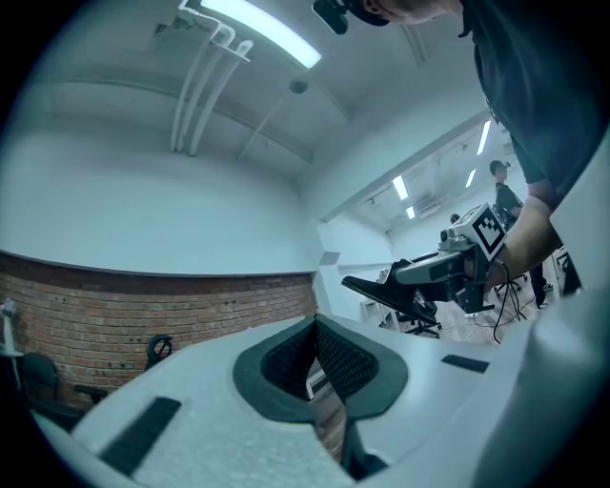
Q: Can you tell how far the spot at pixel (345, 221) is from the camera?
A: roughly 130.5 inches
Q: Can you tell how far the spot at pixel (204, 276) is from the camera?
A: roughly 39.8 inches
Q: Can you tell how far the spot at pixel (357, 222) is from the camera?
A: roughly 155.1 inches
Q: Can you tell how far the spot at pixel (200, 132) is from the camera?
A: roughly 42.6 inches
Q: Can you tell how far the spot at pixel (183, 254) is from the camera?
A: roughly 36.0 inches
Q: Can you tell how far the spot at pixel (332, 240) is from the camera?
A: roughly 82.3 inches
